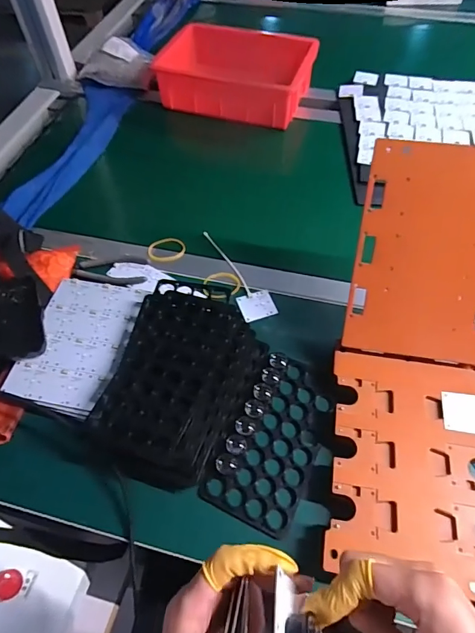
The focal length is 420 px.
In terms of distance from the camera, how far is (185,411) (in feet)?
1.454

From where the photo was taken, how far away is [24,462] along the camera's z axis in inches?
18.98

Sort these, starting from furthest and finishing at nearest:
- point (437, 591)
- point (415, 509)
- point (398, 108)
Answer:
point (398, 108)
point (415, 509)
point (437, 591)

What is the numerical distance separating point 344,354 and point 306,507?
0.584 feet

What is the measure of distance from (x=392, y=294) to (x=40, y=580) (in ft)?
1.737

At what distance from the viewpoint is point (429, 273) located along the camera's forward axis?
46.8cm

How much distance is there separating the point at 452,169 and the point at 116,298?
42.6 cm

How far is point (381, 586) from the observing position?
23.0 cm

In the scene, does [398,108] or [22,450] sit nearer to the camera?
[22,450]

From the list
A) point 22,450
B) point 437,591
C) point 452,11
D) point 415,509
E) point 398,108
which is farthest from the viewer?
point 452,11

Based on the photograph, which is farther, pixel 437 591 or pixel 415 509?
pixel 415 509

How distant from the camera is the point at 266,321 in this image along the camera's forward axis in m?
0.577

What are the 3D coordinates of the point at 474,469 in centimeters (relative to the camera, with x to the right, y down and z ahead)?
(25.9, 16.8, 45.7)

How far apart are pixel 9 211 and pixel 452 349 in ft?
2.196

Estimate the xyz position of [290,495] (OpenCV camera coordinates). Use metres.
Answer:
(0.057, 0.192, 0.449)

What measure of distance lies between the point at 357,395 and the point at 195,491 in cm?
21.0

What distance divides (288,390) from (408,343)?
152 mm

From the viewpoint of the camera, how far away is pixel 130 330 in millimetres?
524

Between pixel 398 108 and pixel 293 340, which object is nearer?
pixel 293 340

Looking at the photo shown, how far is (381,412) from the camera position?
1.533 ft

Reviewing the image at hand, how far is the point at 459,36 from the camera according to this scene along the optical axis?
43.63 inches

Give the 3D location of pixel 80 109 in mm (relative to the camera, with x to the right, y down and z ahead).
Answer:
(-338, -445, 900)

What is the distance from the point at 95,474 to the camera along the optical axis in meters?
0.457
